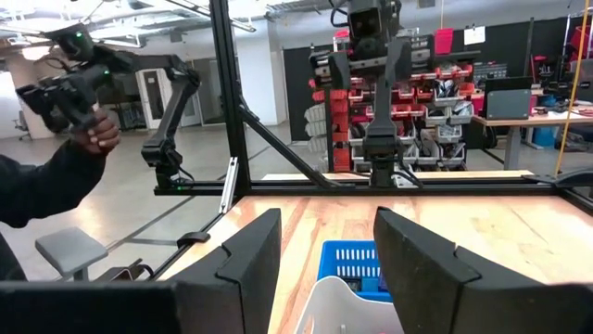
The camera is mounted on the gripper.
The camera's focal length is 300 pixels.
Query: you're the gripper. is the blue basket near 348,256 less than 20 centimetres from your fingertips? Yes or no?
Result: No
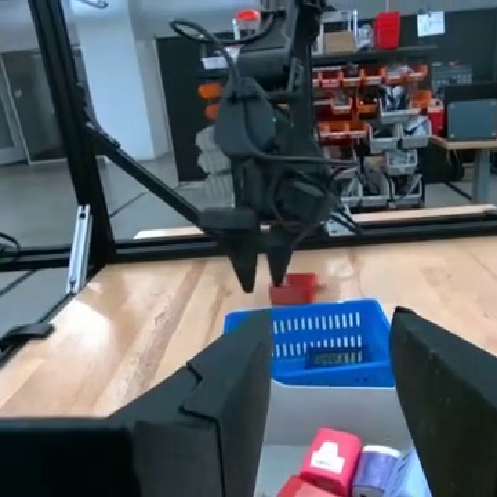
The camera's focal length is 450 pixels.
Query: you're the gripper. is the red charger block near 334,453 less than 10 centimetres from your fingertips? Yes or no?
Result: No
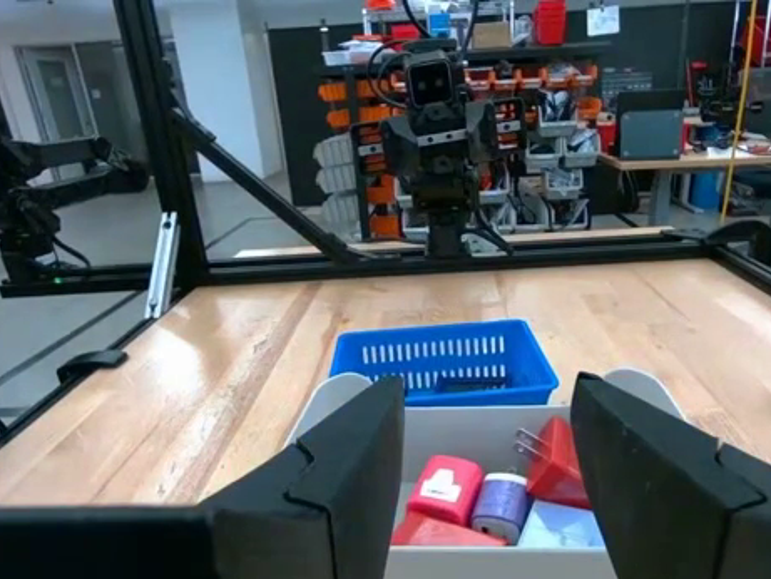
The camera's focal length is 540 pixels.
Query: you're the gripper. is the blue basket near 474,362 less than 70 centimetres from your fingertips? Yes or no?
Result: Yes
